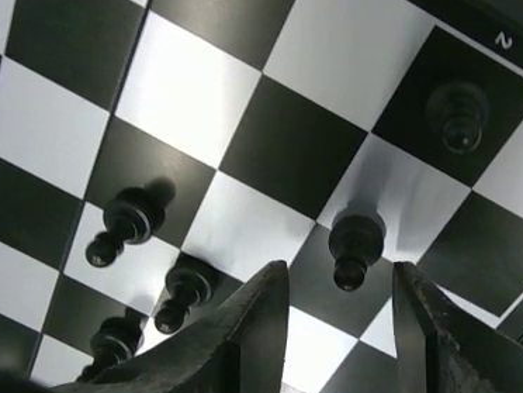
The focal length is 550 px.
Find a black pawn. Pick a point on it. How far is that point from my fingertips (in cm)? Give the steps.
Where the fingertips would meet: pixel (336, 278), depth ≈ 14.9 cm
Black pawn: pixel (357, 235), depth ≈ 15.0 cm
Ahead = object depth - fingertip depth = 15.0 - 14.9 = 0.1 cm
Right of the fingertips ≈ 0.6 cm
Down from the fingertips ≈ -1.1 cm
Distance = √(ahead² + right² + down²) = √(0.1² + 0.6² + (-1.1)²) = 1.3 cm
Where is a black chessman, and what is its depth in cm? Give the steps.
Pixel: (132, 214)
Opposite edges: (88, 261), (153, 197)
Apparent span = √((153 - 88)² + (261 - 197)²) = 91 px
Real span ≈ 2.7 cm
Depth = focal length · real span / apparent span = 550 · 2.7 / 91 = 16.3 cm
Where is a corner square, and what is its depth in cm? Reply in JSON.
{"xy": [235, 6], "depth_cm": 13.3}
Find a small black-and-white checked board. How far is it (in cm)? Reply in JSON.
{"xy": [101, 31], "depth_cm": 14.1}
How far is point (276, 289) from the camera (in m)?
0.13
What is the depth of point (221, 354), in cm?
8.5
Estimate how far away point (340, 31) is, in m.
0.13
